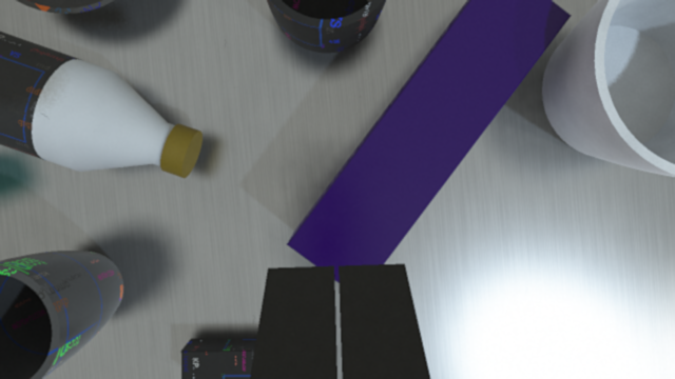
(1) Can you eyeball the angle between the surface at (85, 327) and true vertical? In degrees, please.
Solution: 2
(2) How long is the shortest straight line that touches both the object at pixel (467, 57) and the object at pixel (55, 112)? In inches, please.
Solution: 2.9
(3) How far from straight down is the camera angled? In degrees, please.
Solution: 2
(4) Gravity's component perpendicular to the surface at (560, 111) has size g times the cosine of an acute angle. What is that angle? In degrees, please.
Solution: 80
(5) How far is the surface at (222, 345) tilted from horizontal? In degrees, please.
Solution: 89
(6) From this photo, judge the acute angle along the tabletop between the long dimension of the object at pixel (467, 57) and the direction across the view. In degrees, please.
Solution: 53
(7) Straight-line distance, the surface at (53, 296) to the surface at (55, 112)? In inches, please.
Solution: 3.8
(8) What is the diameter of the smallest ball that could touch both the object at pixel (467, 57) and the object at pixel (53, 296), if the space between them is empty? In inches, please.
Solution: 4.3
